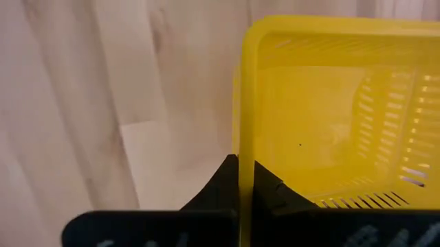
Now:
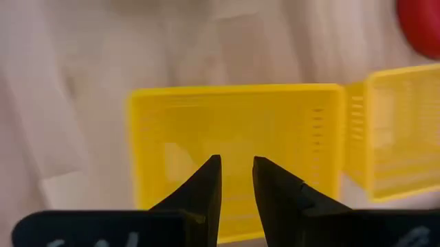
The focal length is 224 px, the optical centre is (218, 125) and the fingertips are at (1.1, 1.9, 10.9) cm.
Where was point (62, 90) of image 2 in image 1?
[150, 39]
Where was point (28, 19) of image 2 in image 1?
out of view
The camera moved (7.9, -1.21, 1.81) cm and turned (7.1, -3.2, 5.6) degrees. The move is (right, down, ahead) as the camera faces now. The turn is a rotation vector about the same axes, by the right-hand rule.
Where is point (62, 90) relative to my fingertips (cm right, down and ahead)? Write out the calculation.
Match in image 1: (150, 39)
Lens distortion: small
With the camera's turn undone = (150, 39) rotated by (-7.1, 3.2, -5.6) degrees = (159, 77)
Shift in x = 159 - 62 = 97 px
Pixels from centre = 159 - 218 = -59 px
Depth = (focal length * move right - pixels from centre * move ahead) / shift = (224 * 7.9 - (-59) * 1.81) / 97 = (1769.6 - (-106.79)) / 97 = 1876.39 / 97 = 19.3 cm
Right of the camera ~ -13.7 cm
Down from the camera ~ -3.1 cm
Offset = (right, down, depth) - fingertips = (-13.7, -3.1, 19.3) - (1.1, 1.9, 10.9) = (-14.8, -5.0, 8.4) cm
Would closing now pinch that exact spot? no
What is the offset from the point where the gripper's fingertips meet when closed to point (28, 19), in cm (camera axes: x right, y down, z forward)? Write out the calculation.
Match in image 1: out of view, so can't triangulate
Estimated depth ~ 18.1 cm
Right of the camera ~ -15.6 cm
Down from the camera ~ -8.7 cm
Offset = (right, down, depth) - fingertips = (-15.6, -8.7, 18.1) - (1.1, 1.9, 10.9) = (-16.7, -10.6, 7.2) cm
Would closing now pinch that exact spot? no
